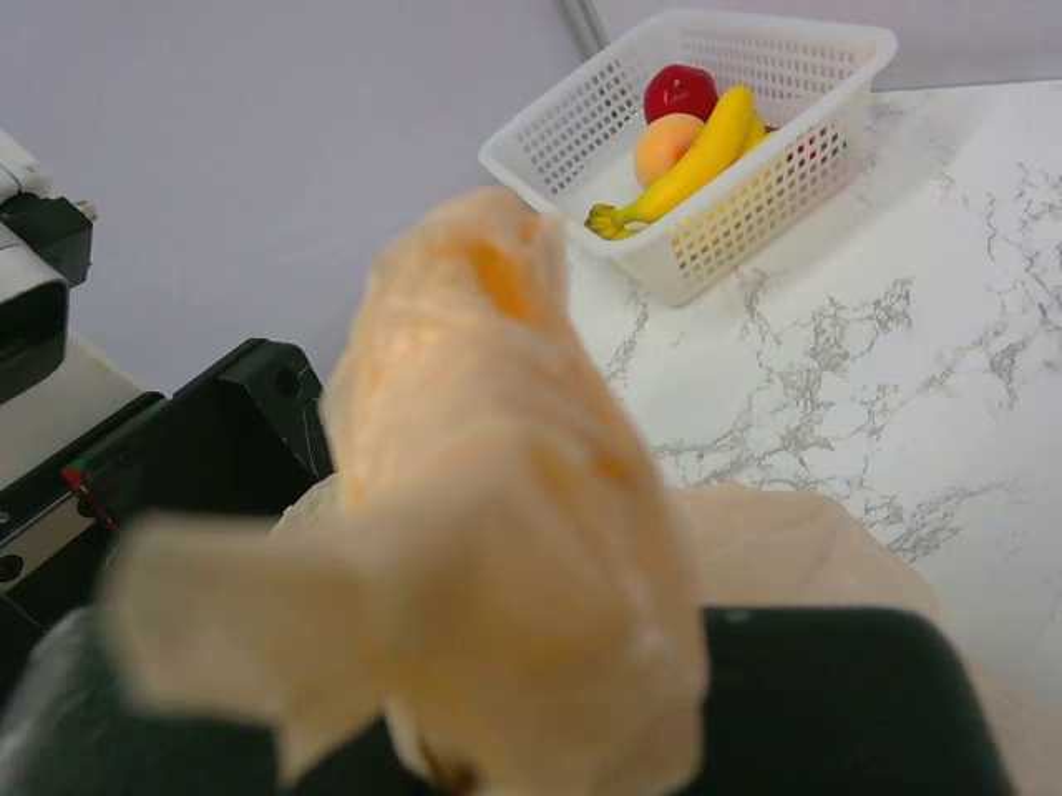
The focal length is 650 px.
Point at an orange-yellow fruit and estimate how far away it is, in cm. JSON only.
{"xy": [672, 133], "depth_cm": 56.5}
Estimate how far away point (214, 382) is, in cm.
16.5
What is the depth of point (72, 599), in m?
0.144
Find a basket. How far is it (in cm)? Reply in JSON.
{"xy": [808, 70], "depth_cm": 53.8}
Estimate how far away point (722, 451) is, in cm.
43.4
